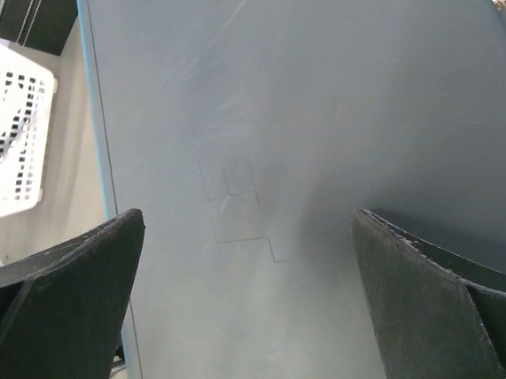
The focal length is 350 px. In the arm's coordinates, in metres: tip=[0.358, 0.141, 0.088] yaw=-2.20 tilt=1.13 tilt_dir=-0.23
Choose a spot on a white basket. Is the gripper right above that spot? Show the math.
White basket: pixel (13, 88)
Spot straight below the gripper: (290, 215)
Error right in the image ≈ -0.393 m
Error up in the image ≈ 0.147 m
Image right, in the arm's axes = (cos(yaw), sin(yaw)) = (cos(-2.20), sin(-2.20)) = (-0.589, -0.808)
Image up, in the arm's axes = (-sin(yaw), cos(yaw)) = (0.808, -0.589)
Move = error right × image right + error up × image up = -0.393 × (-0.589, -0.808) + 0.147 × (0.808, -0.589) = (0.350, 0.231) m
Target = tip + move = (0.358, 0.141) + (0.350, 0.231) = (0.708, 0.372) m
Length of the move = √(0.350² + 0.231²) = 0.419 m
Lined up (within 0.02 m)? 0.419 ≥ 0.02, so no
